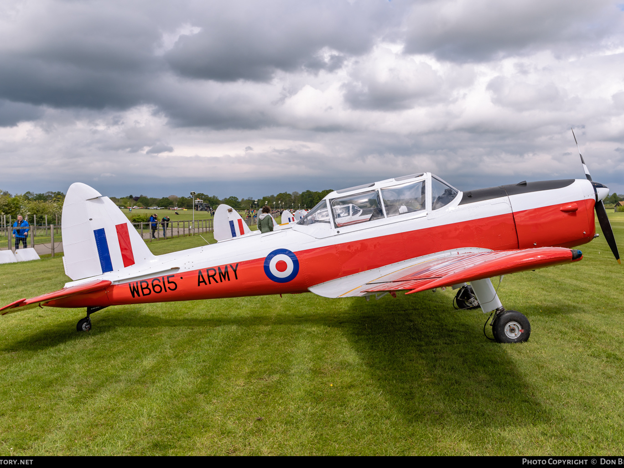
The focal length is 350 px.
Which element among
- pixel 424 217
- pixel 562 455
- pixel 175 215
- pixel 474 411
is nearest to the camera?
pixel 562 455

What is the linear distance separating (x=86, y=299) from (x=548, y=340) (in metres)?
6.67

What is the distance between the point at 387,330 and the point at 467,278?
8.56 feet

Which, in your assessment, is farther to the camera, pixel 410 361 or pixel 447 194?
pixel 447 194

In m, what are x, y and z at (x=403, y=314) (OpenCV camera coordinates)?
(1.64, 1.44, 6.32)

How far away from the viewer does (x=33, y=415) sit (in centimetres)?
335

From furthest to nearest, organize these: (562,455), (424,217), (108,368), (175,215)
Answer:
(175,215)
(424,217)
(108,368)
(562,455)

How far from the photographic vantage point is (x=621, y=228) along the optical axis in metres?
29.8

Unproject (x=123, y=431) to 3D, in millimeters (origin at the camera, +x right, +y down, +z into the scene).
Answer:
(-1636, 1721, 3084)

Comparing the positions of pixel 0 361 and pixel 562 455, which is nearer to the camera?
pixel 562 455

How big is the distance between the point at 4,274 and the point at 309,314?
10.2 meters

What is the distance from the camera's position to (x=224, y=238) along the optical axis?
16475 mm

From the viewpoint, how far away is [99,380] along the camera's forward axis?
4023 millimetres

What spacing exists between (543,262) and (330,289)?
2.71 meters

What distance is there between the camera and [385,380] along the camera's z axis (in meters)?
3.91

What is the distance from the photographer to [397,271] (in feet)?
16.2

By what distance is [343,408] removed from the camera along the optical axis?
3.38 meters

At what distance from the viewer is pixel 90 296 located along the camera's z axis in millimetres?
5317

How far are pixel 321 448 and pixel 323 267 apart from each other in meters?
2.67

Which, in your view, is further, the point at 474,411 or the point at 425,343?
the point at 425,343

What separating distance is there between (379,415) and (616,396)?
2.39 m

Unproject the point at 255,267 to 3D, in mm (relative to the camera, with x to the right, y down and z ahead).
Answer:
(-837, 490, 5232)

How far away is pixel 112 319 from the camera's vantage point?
633 cm
